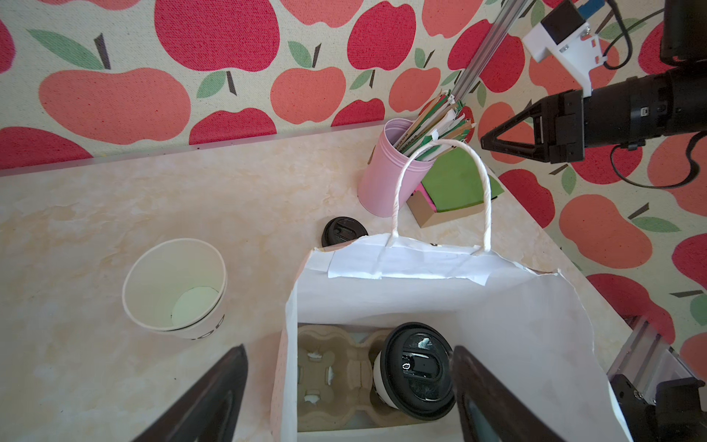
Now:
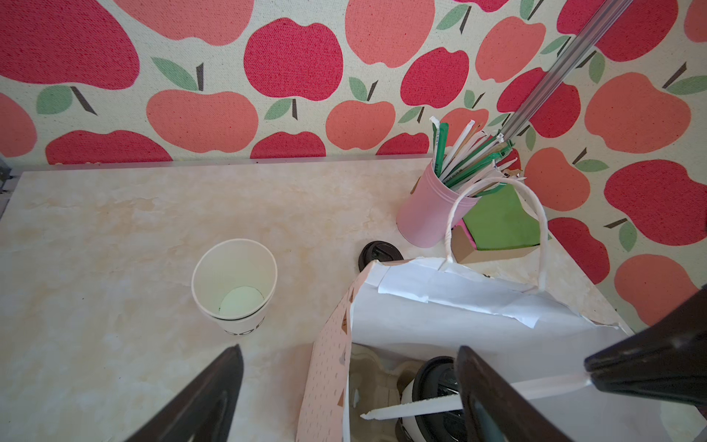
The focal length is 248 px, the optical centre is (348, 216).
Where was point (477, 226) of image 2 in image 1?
[435, 189]
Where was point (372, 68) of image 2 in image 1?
[313, 29]
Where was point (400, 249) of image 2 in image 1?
[363, 222]
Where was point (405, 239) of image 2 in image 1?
[368, 211]
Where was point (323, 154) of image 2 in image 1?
[273, 131]
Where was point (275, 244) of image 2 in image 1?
[229, 235]
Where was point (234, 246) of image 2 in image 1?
[173, 248]
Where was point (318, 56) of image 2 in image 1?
[246, 18]
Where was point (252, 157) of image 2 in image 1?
[191, 143]
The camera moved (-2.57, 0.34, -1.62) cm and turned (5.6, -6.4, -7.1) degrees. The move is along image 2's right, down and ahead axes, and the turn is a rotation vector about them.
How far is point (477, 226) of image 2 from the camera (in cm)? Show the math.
Match in image 1: (435, 189)
Lens distortion: small
Corrected for the turn = (435, 189) rotated by (-5.6, 6.4, 7.1) degrees = (468, 226)
Shift in x = 468 - 477 = -9 px, too small to triangulate
Estimated depth ≈ 53.2 cm
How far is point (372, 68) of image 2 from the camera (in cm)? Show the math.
Match in image 1: (313, 29)
Lens distortion: small, but non-square pixels can throw off triangulation
Estimated depth ≈ 49.0 cm
